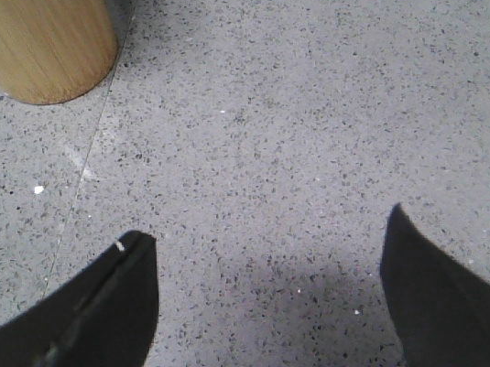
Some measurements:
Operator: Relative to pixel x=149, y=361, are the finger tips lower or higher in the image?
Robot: The finger tips are higher in the image.
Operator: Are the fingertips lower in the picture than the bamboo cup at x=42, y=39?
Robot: Yes.
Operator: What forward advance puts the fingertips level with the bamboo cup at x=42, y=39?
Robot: The bamboo cup at x=42, y=39 is 13.5 cm ahead.
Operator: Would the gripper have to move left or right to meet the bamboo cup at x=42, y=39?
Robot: The bamboo cup at x=42, y=39? left.
